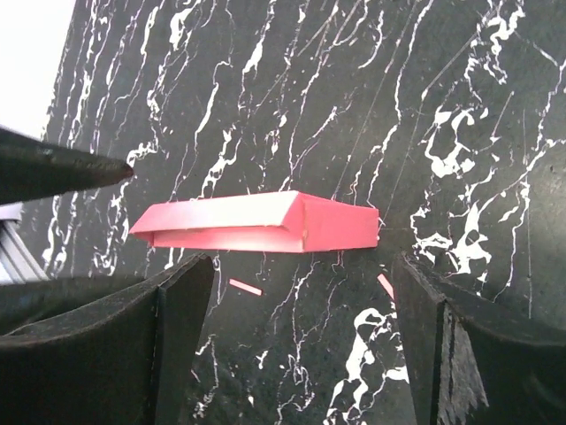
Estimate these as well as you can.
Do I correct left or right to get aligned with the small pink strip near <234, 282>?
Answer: Left.
